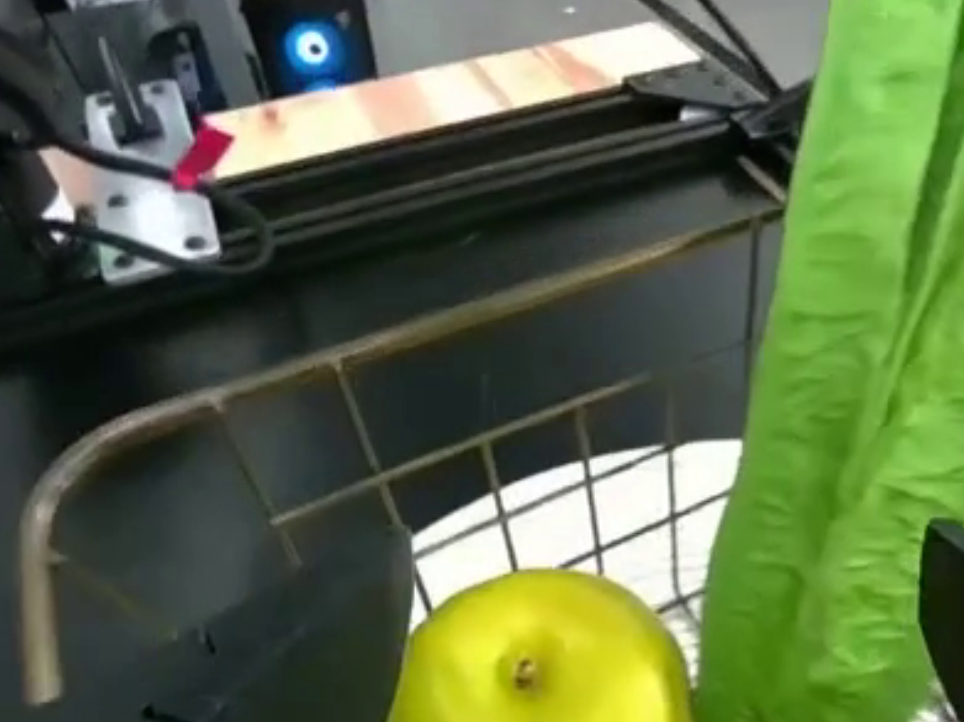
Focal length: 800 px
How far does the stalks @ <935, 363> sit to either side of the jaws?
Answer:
5.5 cm to the right
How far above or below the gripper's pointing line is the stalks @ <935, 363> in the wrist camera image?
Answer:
1.3 cm up
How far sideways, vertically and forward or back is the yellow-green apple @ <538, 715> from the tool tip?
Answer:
2.5 cm to the left, 5.9 cm down and 4.1 cm forward
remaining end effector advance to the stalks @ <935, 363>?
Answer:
5.8 cm
